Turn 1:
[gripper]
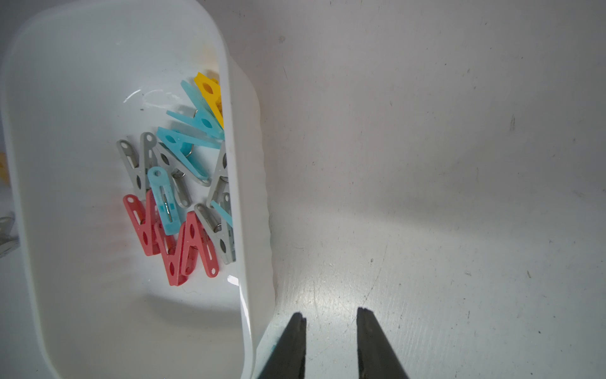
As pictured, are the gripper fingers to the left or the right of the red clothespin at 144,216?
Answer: Right.
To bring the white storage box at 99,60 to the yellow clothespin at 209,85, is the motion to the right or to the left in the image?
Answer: Right.
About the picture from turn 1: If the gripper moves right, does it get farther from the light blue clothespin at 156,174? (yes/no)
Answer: Yes.
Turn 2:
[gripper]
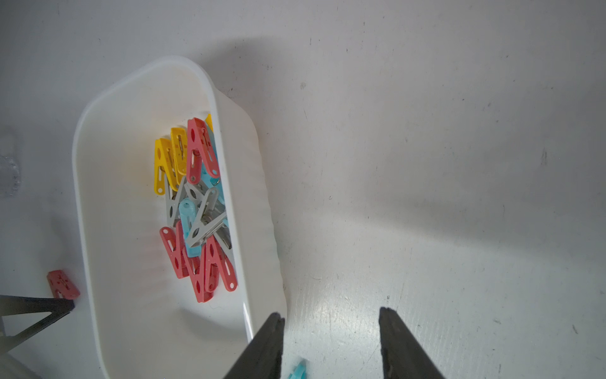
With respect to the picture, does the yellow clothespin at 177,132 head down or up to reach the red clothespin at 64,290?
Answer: Down.
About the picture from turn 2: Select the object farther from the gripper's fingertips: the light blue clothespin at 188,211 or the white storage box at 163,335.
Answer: The white storage box.
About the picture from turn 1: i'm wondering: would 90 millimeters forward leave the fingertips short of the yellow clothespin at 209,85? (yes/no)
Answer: Yes.
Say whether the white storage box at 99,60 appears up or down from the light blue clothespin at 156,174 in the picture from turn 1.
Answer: Up.
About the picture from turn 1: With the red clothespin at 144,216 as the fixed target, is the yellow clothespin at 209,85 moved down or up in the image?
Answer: Down.
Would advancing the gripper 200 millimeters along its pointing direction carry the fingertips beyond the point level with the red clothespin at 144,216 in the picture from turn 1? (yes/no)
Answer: Yes.
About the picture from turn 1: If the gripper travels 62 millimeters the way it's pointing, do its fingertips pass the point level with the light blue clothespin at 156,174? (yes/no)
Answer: No.
